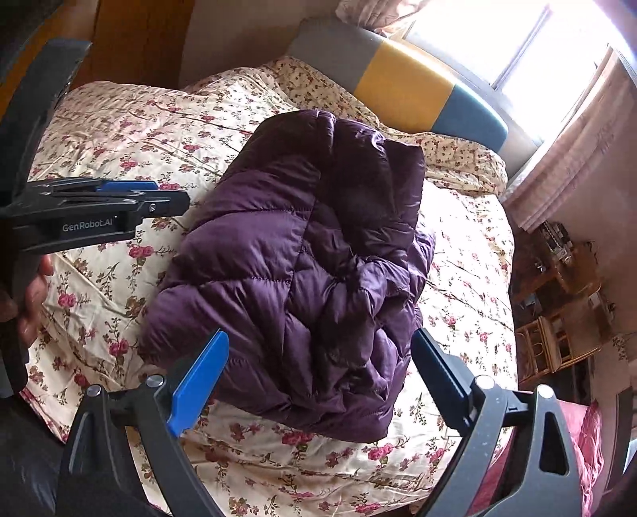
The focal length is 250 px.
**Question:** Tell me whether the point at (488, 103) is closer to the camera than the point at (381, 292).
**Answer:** nope

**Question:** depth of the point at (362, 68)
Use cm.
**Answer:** 78.3

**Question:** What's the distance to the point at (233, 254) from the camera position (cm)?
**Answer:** 16.4

